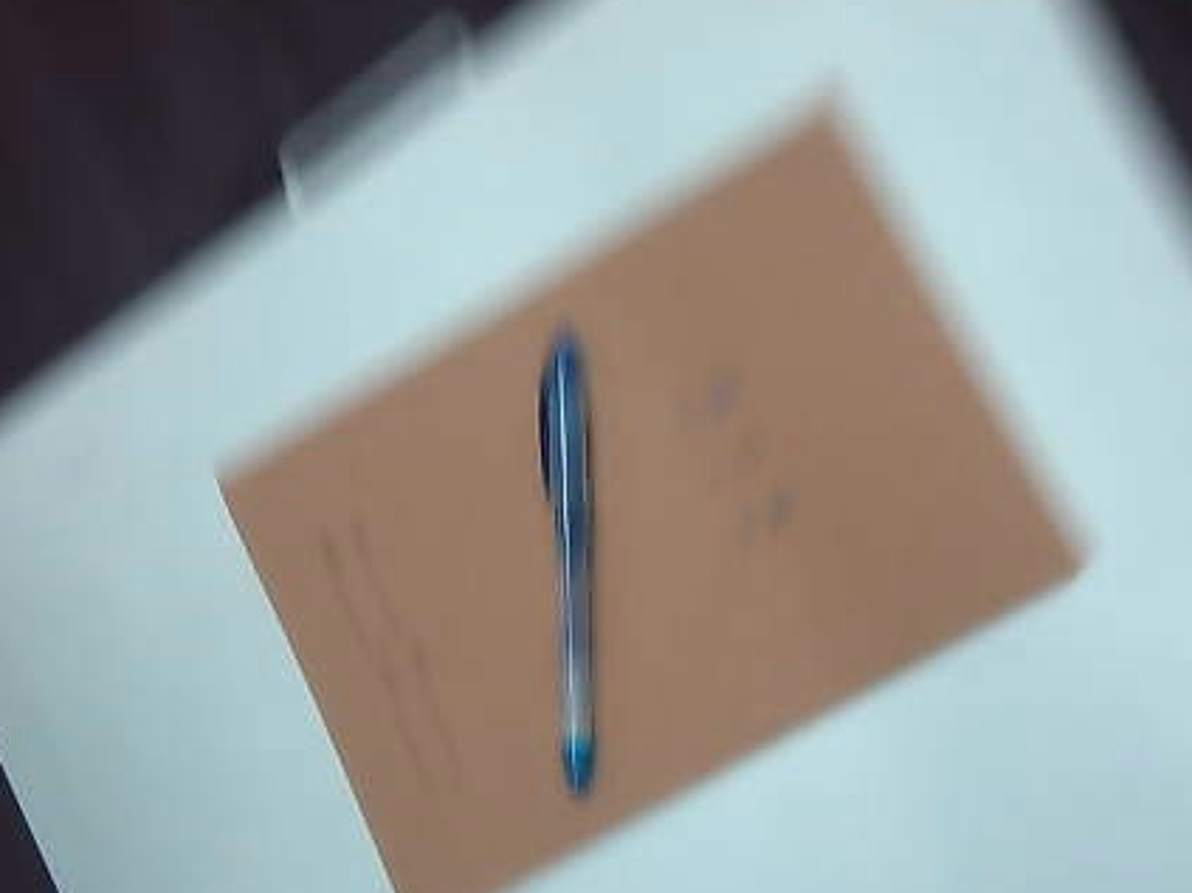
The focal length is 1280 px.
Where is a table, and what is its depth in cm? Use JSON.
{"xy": [1024, 874], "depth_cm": 40.0}
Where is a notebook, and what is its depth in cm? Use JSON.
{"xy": [824, 536], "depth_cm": 42.0}
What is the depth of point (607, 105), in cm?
45.2
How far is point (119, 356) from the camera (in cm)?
48.1
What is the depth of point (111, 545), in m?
0.469
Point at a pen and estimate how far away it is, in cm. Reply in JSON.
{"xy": [570, 567], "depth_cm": 42.8}
